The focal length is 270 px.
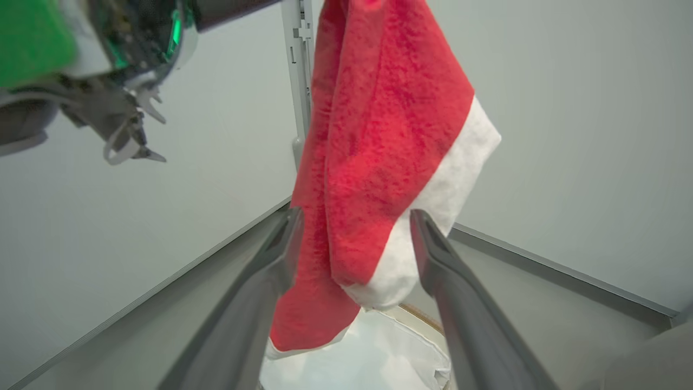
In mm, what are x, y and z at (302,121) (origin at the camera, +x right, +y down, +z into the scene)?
(-115, -195, 708)

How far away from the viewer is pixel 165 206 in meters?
0.500

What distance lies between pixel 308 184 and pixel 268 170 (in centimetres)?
57.7

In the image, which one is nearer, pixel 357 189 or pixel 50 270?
pixel 357 189

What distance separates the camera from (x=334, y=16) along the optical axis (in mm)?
110

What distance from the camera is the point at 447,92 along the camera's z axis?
0.392 feet

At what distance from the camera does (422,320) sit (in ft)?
1.389

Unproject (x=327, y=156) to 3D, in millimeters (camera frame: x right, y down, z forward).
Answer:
(-9, -18, 126)

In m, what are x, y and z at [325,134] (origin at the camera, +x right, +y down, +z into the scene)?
(-0.010, -0.029, 0.129)

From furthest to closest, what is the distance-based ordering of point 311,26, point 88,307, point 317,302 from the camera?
point 311,26, point 88,307, point 317,302

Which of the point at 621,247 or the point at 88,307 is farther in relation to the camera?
the point at 621,247

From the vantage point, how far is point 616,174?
0.450 m

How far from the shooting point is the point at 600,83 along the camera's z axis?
1.331ft

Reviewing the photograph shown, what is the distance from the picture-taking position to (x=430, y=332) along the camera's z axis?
41.6cm

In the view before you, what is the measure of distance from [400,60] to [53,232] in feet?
1.761

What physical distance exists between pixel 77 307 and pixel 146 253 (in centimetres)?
13.1

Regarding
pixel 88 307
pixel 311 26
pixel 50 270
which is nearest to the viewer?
pixel 50 270

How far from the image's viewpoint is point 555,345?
0.514 m

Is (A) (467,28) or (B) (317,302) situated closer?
(B) (317,302)

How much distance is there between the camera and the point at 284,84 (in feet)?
2.052

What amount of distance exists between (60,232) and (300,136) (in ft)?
1.653

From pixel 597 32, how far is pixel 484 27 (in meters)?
0.165

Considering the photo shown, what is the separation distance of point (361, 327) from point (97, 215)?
0.482 m
